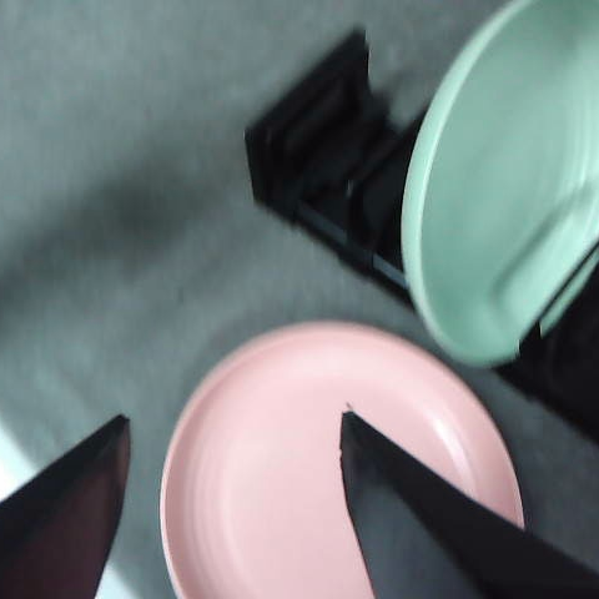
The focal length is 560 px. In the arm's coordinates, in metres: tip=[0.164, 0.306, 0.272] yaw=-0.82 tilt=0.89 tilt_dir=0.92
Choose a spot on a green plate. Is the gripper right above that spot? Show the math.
Green plate: pixel (516, 174)
Where the gripper would land: (313, 545)
Gap right in the picture ≈ 0.134 m
Gap up in the picture ≈ 0.194 m
Picture right, in the arm's axes = (cos(yaw), sin(yaw)) = (cos(-0.82), sin(-0.82)) = (0.682, -0.731)
Picture up, in the arm's axes = (-sin(yaw), cos(yaw)) = (0.731, 0.682)
Move = gap right × picture right + gap up × picture up = 0.134 × (0.682, -0.731) + 0.194 × (0.731, 0.682) = (0.233, 0.034) m
New position = tip + move = (0.164, 0.306) + (0.233, 0.034) = (0.397, 0.340) m
Distance to move = √(0.233² + 0.034²) = 0.235 m
Lined up (within 0.02 m)? 0.235 ≥ 0.02, so no
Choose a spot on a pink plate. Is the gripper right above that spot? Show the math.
Pink plate: pixel (252, 502)
Where the gripper would land: (313, 545)
Gap right in the picture ≈ -0.036 m
Gap up in the picture ≈ 0.024 m
Picture right, in the arm's axes = (cos(yaw), sin(yaw)) = (cos(-0.82), sin(-0.82)) = (0.682, -0.731)
Picture up, in the arm's axes = (-sin(yaw), cos(yaw)) = (0.731, 0.682)
Move = gap right × picture right + gap up × picture up = -0.036 × (0.682, -0.731) + 0.024 × (0.731, 0.682) = (-0.007, 0.043) m
New position = tip + move = (0.164, 0.306) + (-0.007, 0.043) = (0.157, 0.349) m
Distance to move = √((-0.007)² + 0.043²) = 0.044 m
Lined up (within 0.02 m)? 0.044 ≥ 0.02, so no
